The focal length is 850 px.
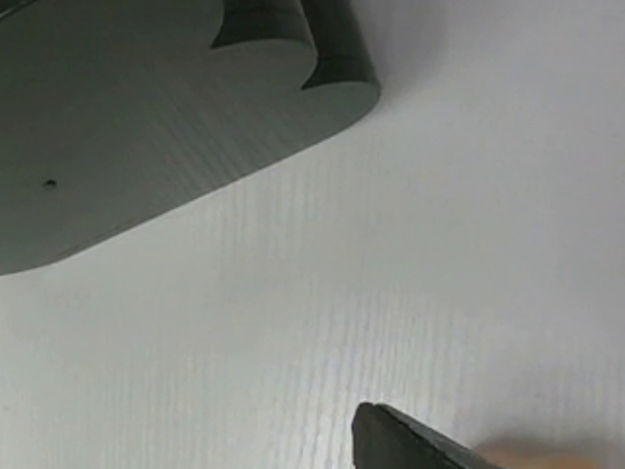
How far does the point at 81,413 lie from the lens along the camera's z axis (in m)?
0.382

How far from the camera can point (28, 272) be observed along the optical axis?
39.7 cm

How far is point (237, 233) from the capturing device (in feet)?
1.170

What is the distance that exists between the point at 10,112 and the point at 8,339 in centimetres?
21.6

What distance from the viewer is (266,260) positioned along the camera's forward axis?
35.1cm

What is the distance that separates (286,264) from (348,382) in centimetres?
5.3

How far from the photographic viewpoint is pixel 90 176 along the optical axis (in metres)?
0.285

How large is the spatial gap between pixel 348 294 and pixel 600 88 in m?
0.108

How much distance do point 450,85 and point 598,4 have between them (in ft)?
0.165

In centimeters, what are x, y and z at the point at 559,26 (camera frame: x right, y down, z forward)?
(7.9, -6.8, 31.6)

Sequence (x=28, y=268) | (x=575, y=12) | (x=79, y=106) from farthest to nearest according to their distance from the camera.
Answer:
(x=28, y=268), (x=575, y=12), (x=79, y=106)

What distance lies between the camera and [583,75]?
0.312m

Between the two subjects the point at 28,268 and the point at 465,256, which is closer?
the point at 465,256

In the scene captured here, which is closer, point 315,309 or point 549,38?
point 549,38

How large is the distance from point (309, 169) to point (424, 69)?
0.055 metres

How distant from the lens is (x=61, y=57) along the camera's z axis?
199 mm

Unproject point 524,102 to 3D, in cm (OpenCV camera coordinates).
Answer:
(6.9, -4.4, 31.8)

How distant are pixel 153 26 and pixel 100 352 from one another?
213 millimetres

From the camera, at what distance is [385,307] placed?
13.04 inches

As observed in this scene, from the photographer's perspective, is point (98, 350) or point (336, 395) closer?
point (336, 395)

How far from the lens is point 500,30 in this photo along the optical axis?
0.323 metres

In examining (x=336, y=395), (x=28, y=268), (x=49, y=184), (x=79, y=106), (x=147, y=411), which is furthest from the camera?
(x=28, y=268)

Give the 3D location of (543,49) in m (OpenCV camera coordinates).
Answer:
(0.074, -0.061, 0.317)
